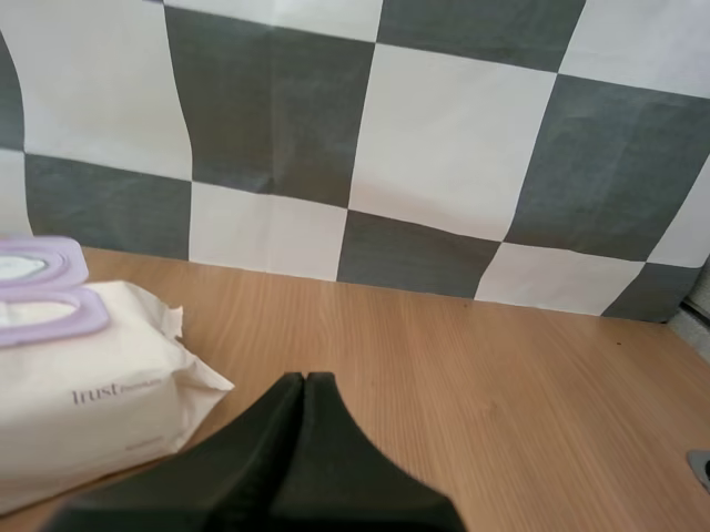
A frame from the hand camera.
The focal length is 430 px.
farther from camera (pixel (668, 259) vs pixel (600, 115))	pixel (668, 259)
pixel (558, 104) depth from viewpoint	14.5 inches
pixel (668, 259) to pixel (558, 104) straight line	8.7 inches
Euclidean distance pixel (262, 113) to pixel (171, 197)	5.3 inches
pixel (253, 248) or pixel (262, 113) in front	pixel (262, 113)
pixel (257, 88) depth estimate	13.7 inches
